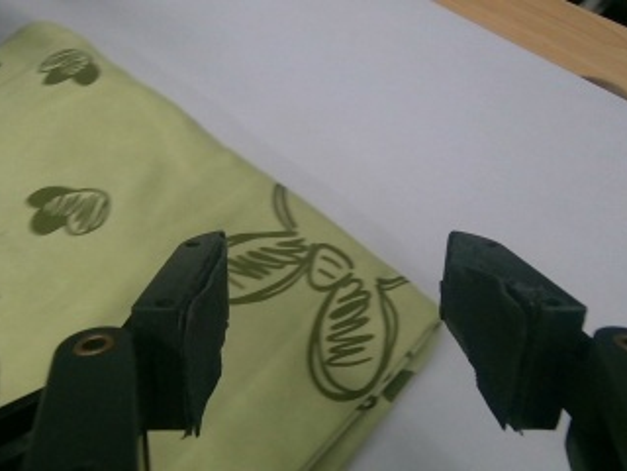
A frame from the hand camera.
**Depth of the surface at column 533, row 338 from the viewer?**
~71 mm

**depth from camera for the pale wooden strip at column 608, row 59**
~278 mm

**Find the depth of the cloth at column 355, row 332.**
~157 mm

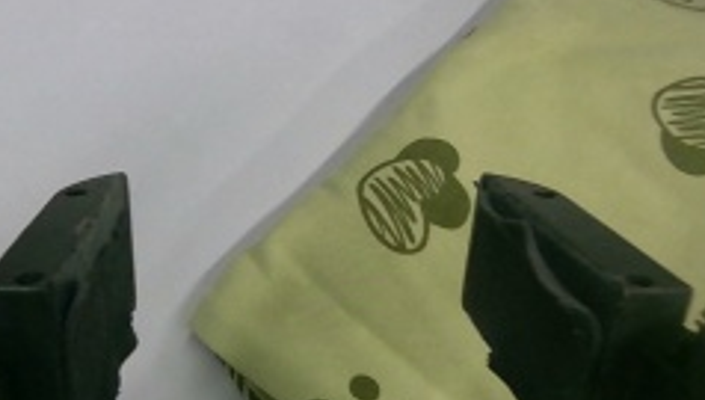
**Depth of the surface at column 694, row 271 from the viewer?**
~176 mm

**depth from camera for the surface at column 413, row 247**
~167 mm

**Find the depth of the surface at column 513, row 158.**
~183 mm

